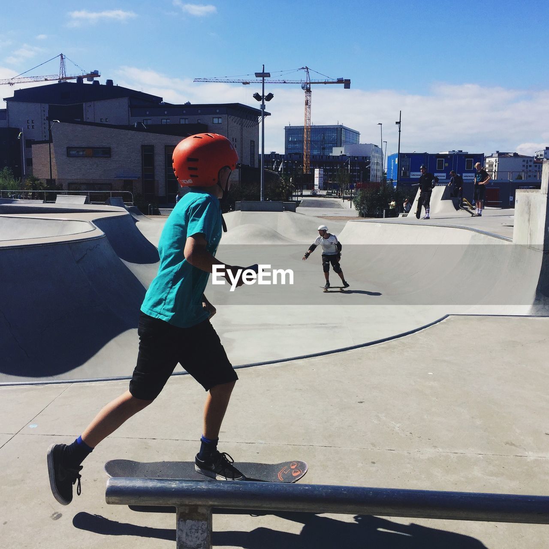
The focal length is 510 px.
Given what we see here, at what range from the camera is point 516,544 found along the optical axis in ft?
7.43

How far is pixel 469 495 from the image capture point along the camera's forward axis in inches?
57.9

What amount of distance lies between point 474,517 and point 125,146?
61.0 meters

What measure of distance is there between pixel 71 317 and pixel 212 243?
6039 millimetres

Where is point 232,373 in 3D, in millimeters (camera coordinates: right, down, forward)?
(-207, 488, 2539)

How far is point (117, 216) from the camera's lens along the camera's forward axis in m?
16.4

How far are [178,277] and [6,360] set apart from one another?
16.0ft

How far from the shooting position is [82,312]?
26.2ft

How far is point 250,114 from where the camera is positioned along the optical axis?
73062 mm

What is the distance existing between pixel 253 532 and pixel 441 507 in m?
1.15

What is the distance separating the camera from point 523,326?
18.9ft

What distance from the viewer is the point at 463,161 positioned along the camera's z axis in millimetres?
67500

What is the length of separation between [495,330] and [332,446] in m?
3.30

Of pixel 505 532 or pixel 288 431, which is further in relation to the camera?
pixel 288 431

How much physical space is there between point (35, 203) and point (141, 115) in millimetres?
47452

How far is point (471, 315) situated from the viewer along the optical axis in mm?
6199

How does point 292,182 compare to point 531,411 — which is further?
point 292,182

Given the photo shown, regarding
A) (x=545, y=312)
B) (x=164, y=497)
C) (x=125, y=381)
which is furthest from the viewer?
(x=545, y=312)

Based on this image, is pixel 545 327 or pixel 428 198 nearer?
pixel 545 327

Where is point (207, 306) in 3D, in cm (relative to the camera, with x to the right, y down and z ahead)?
(-33, 16, 256)

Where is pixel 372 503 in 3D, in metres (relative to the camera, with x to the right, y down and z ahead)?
(0.28, 0.66, 1.48)

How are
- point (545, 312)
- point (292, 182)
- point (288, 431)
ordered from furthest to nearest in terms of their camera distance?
point (292, 182)
point (545, 312)
point (288, 431)

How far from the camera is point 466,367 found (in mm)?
4457
